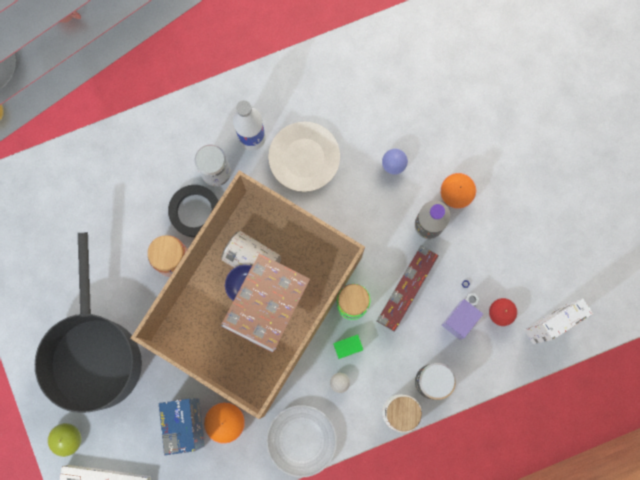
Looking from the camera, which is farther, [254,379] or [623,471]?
[623,471]

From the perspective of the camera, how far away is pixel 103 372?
205.3 centimetres

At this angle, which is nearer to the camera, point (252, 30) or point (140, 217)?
point (140, 217)

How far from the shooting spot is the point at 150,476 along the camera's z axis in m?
2.014

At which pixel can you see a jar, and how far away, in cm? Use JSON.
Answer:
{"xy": [353, 301], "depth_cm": 196.1}

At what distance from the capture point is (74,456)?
2.030 metres

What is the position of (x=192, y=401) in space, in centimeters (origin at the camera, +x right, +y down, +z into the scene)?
(-25.7, 32.6, 193.6)

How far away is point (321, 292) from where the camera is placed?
2078 millimetres

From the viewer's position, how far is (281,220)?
2103 millimetres

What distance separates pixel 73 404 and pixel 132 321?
0.695 feet

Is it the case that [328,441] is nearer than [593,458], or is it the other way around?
[328,441]

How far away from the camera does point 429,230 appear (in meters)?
1.993

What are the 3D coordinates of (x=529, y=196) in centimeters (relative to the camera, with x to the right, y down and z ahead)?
(46.1, -9.6, 211.2)

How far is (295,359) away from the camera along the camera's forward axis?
1891 millimetres

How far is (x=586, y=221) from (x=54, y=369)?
1.196 m

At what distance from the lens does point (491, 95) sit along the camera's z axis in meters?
2.147

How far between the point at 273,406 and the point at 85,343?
0.426 metres

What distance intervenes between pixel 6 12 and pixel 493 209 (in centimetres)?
141.9
